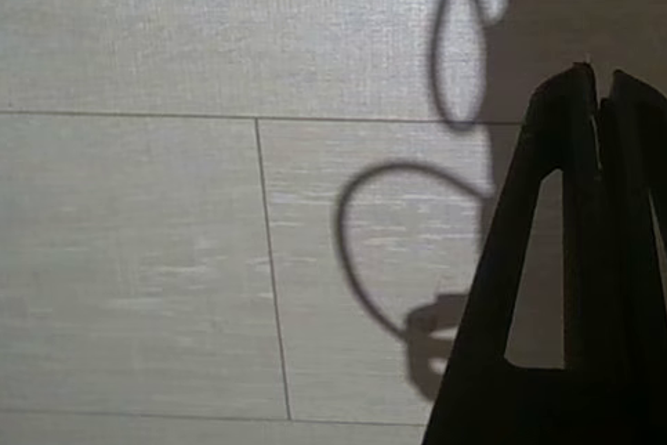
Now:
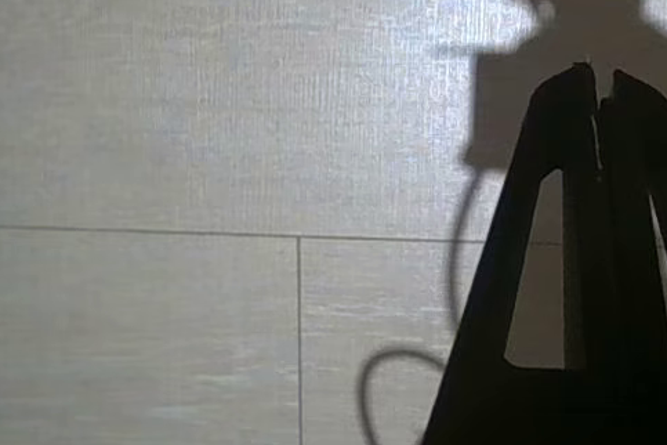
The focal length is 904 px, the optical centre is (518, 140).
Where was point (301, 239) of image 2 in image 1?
[259, 121]
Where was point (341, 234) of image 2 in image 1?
[306, 115]
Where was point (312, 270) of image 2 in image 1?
[275, 155]
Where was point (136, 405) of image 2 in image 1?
[93, 297]
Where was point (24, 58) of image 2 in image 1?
out of view
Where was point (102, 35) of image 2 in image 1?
out of view
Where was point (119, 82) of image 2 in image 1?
out of view
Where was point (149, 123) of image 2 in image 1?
out of view
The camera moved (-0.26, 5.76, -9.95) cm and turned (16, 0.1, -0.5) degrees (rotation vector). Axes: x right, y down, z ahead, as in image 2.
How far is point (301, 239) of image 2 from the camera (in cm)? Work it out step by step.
In image 1: (259, 121)
Lens distortion: small
Corrected for the turn = (259, 121) rotated by (-16, -0.1, 0.5) degrees = (248, 376)
Parallax in y = 376 - 239 = 137 px
Pixels from centre = 376 - 140 = 236 px
Depth = (focal length * move down - pixels from centre * move ahead) / parallax = (904 * 5.76 - 236 * (-9.95)) / 137 = (5207.04 - (-2348.2)) / 137 = 7555.24 / 137 = 55.1 cm
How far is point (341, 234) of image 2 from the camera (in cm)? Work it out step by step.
In image 1: (306, 115)
Lens distortion: small
Corrected for the turn = (306, 115) rotated by (-16, -0.1, 0.5) degrees = (297, 370)
Parallax in y = 370 - 234 = 136 px
Pixels from centre = 370 - 140 = 230 px
Depth = (focal length * move down - pixels from centre * move ahead) / parallax = (904 * 5.76 - 230 * (-9.95)) / 136 = (5207.04 - (-2288.5)) / 136 = 7495.54 / 136 = 55.1 cm
